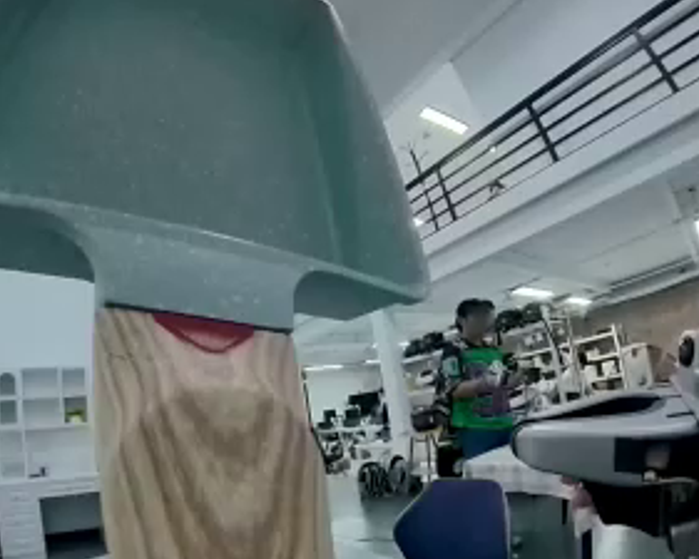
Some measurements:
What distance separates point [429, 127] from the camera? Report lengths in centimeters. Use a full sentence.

Along the camera's viewing axis, point [429, 127] is 679.1 centimeters out.

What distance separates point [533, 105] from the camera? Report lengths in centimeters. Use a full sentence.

Along the camera's viewing axis, point [533, 105] is 383.0 centimeters out.

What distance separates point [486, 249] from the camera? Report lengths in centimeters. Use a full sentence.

Along the camera's viewing axis, point [486, 249] is 412.6 centimeters out.

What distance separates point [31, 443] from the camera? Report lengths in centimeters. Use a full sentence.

Along the camera's viewing axis, point [31, 443] is 255.2 centimeters out.

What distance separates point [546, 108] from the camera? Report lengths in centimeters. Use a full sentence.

Along the camera's viewing axis, point [546, 108] is 364.7 centimeters out.

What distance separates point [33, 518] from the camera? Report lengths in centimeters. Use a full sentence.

Along the camera's viewing axis, point [33, 518] is 203.9 centimeters out.

